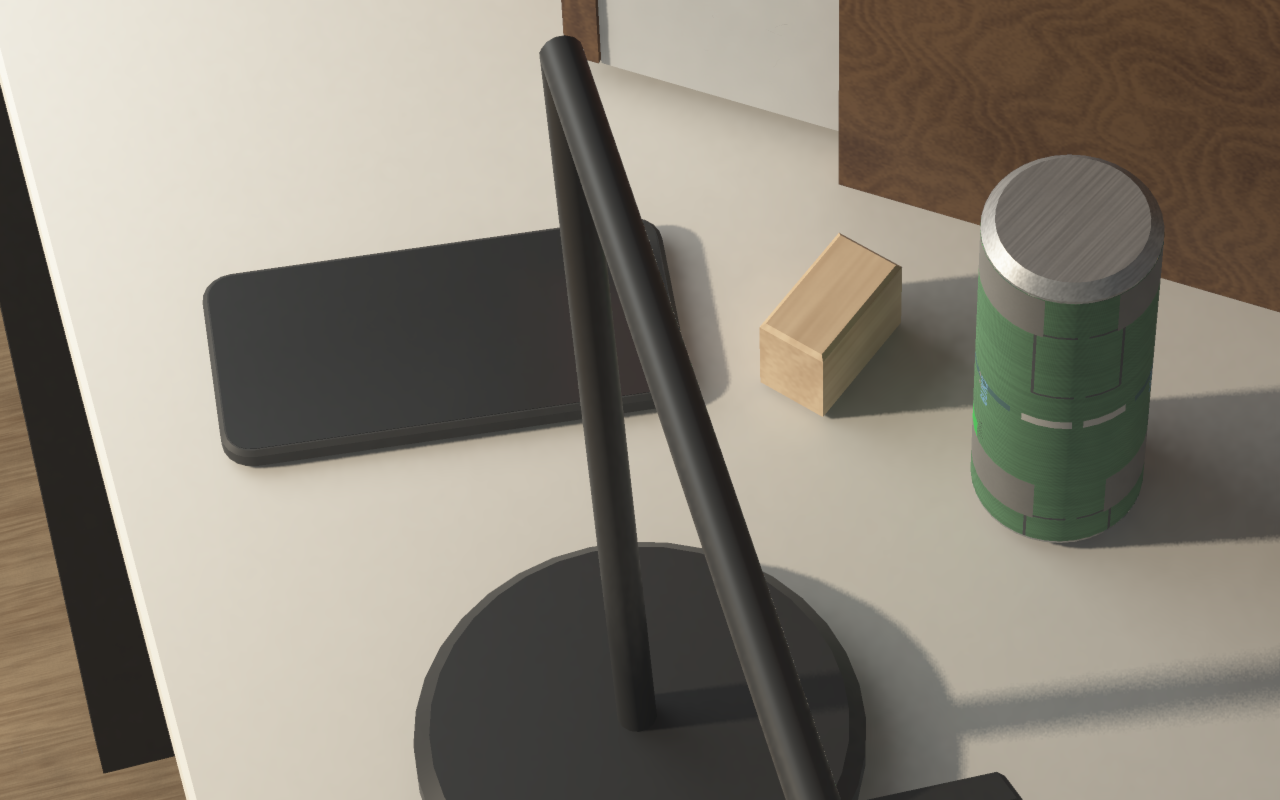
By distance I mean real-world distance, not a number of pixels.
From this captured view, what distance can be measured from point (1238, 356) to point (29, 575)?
3.564 ft

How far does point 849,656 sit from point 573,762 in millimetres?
96

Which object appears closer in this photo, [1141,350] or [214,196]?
[1141,350]

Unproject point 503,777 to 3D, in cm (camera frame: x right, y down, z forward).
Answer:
(-4.0, 11.1, 156.3)

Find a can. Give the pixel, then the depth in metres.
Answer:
(1064, 346), 1.535 metres

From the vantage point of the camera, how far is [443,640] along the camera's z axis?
1.612 m

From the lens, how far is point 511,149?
5.635ft

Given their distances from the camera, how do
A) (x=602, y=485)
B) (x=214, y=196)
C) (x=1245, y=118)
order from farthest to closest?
(x=214, y=196) → (x=1245, y=118) → (x=602, y=485)

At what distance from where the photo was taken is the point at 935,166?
1678 mm

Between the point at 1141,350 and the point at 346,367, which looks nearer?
the point at 1141,350

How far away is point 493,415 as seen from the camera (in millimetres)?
1648

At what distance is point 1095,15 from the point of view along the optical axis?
5.209 feet

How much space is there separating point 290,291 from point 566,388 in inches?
3.78

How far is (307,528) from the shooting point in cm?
163.6

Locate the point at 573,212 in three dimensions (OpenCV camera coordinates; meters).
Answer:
(-0.018, -0.051, 1.434)

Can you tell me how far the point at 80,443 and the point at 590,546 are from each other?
745 mm

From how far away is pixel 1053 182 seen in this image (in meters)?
1.536

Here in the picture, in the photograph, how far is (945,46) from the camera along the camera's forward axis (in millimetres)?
1627
